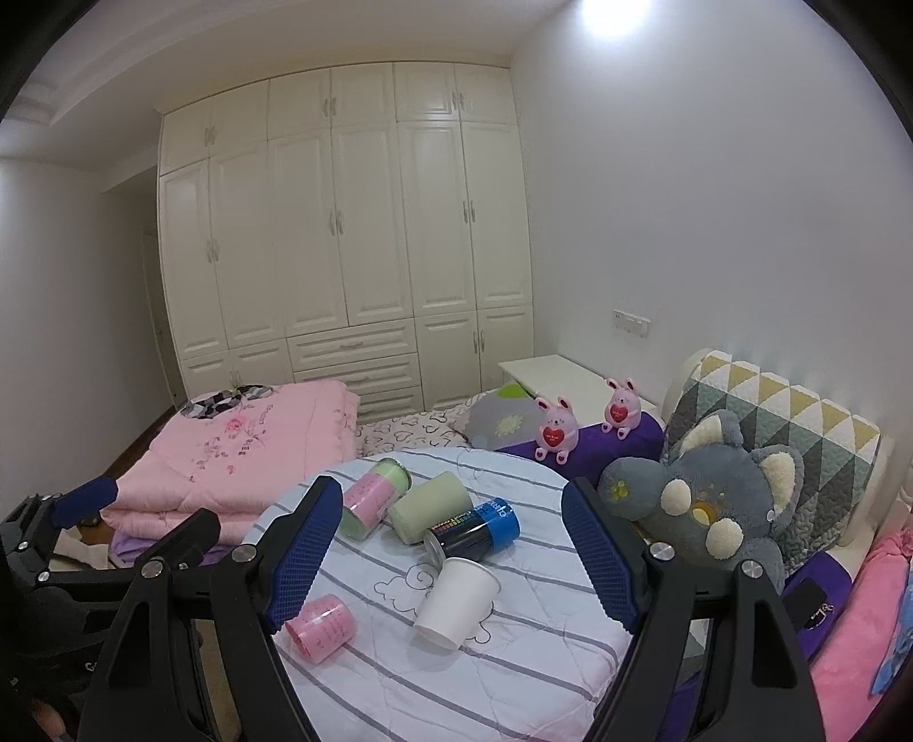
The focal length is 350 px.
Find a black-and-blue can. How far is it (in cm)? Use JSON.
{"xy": [473, 529], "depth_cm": 40.5}
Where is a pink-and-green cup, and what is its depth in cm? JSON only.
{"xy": [373, 496], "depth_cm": 48.2}
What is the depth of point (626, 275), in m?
1.315
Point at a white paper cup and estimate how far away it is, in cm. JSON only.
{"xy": [456, 596], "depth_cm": 31.1}
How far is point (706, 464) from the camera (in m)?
0.670
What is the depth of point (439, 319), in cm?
212.9
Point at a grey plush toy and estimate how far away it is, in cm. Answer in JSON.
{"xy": [707, 508], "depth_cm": 61.6}
